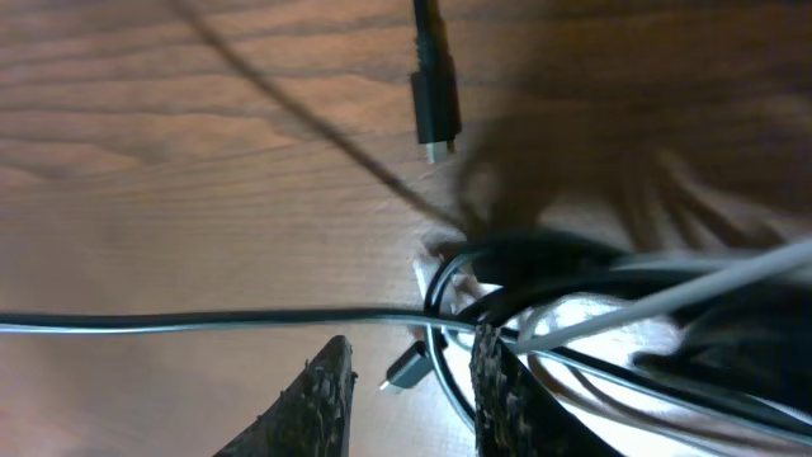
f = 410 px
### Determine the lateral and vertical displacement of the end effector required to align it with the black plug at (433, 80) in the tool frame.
right: 0.9 centimetres / up: 6.0 centimetres

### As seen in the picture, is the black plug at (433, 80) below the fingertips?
no

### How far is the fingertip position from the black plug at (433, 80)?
8.4 centimetres

